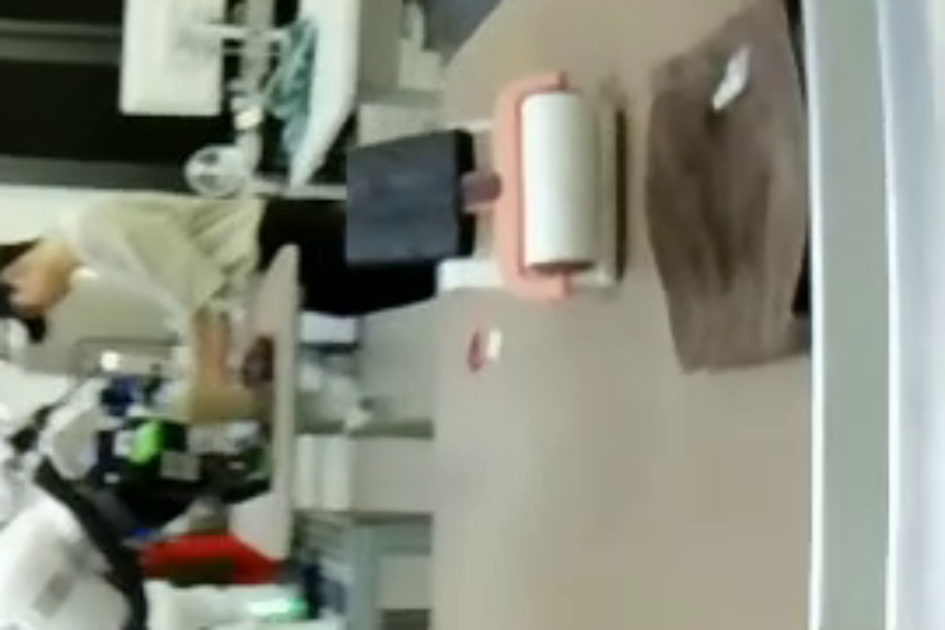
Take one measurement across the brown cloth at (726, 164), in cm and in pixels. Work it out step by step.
Physical size: about 16.7 cm
Endpoints: (726, 22), (726, 369)
Apparent size = 369 - 22 = 347 px
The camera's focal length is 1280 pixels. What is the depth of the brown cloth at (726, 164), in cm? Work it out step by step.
Distance = focal length * physical size / apparent size = 1280 * 16.7 / 347 = 61.6 cm
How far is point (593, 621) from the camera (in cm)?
77.5
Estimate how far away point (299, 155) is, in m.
2.29
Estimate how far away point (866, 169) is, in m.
0.48
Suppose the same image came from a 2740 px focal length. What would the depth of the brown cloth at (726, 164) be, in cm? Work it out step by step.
Distance = focal length * physical size / apparent size = 2740 * 16.7 / 347 = 131.9 cm
